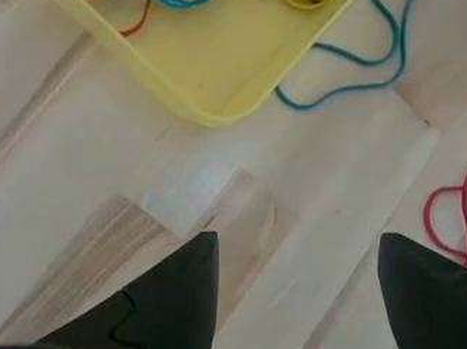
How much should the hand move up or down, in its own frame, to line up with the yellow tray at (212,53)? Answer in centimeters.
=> 3 up
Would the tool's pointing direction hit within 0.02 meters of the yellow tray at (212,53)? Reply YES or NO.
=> NO
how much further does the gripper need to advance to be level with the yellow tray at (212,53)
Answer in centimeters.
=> 16
